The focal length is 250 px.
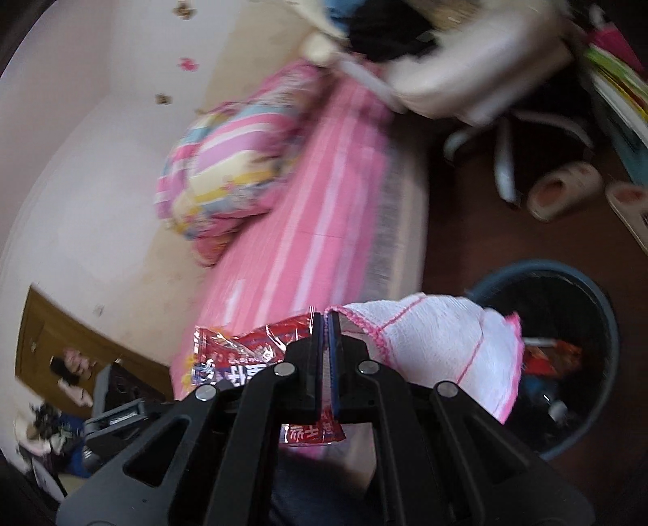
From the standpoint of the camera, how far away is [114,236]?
155.7cm

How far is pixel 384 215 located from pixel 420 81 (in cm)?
31.4

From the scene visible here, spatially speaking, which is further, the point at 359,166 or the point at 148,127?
the point at 148,127

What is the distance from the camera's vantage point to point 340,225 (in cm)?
49.4

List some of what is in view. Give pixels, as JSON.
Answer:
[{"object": "cloth", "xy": [442, 348]}]

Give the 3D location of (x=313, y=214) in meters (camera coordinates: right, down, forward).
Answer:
(-0.023, -0.096, 0.513)

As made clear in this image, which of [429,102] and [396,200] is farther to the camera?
[396,200]

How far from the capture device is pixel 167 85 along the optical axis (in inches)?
59.64

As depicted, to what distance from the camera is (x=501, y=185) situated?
548 mm

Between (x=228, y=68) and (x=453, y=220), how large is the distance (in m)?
1.857

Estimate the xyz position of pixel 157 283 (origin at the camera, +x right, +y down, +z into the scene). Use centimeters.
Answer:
(-138.1, 19.2, 173.4)

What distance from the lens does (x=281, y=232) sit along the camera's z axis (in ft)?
1.761

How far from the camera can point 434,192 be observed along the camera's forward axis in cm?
86.8

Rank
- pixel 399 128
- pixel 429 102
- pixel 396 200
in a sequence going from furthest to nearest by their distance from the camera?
pixel 399 128 → pixel 396 200 → pixel 429 102

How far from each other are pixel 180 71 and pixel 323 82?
1521 millimetres

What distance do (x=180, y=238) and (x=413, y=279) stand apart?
200.5cm

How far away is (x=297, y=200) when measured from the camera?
1.809 ft

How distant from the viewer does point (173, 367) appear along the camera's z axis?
4.820ft
